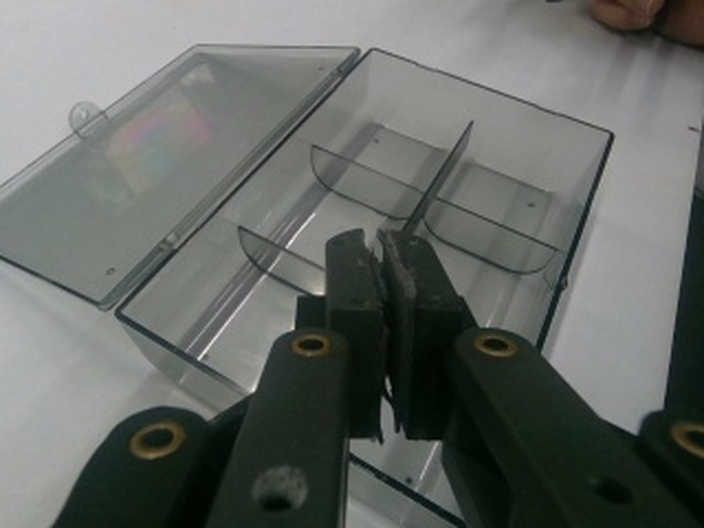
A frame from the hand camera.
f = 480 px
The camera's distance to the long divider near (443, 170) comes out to 9.1 inches.
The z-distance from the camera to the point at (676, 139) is 11.4 inches.
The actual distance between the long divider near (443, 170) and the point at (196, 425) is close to 7.6 inches.
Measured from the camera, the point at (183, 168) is 9.8 inches away.
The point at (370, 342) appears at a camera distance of 3.1 inches.
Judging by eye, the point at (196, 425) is 2.3 inches from the camera.
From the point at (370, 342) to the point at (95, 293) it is 6.6 inches.
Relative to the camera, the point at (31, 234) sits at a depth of 8.6 inches.
